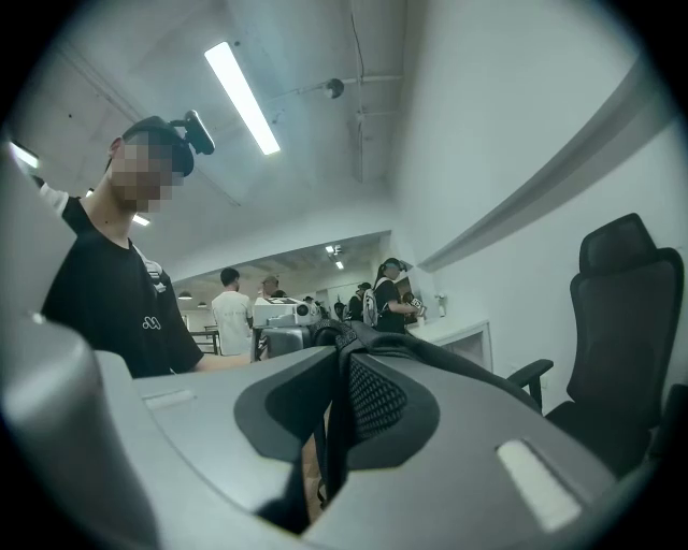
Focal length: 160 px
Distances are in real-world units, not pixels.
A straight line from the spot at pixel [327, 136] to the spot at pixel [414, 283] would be 2.5m long.
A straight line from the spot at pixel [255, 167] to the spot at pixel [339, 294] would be 3.2m long.
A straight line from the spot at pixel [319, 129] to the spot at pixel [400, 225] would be 1.8m long.
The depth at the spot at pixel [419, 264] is 2.2m.
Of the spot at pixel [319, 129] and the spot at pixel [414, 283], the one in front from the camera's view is the spot at pixel [319, 129].
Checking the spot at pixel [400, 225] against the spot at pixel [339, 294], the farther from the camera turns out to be the spot at pixel [339, 294].
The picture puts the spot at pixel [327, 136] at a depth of 1.8m.
